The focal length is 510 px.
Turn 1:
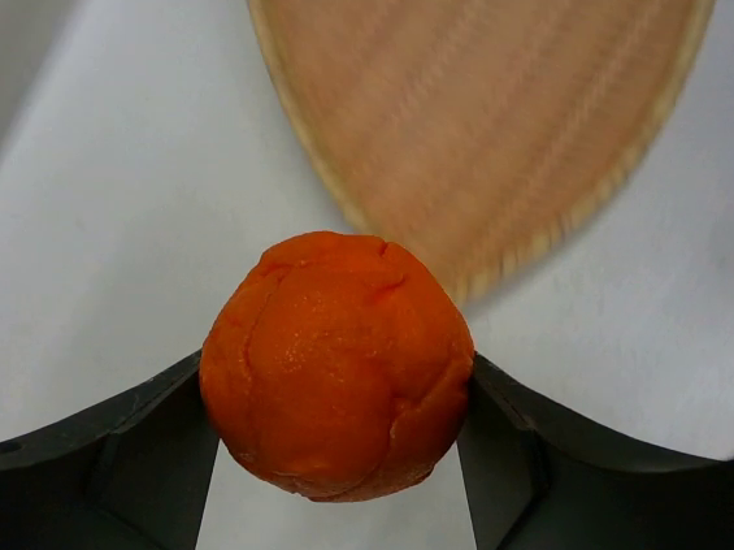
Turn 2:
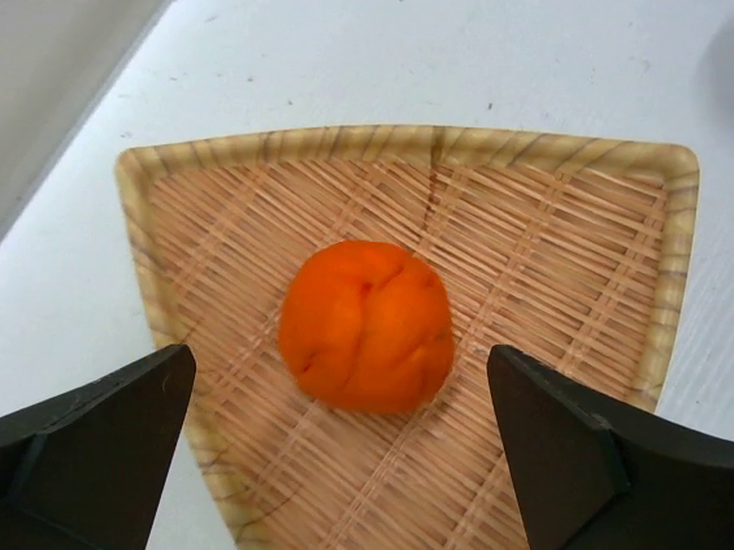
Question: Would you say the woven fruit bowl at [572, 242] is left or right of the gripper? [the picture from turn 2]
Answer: right

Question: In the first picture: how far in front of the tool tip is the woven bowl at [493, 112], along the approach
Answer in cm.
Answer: about 15.9 centimetres

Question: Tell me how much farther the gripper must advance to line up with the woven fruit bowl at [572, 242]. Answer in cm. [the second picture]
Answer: about 6.8 centimetres

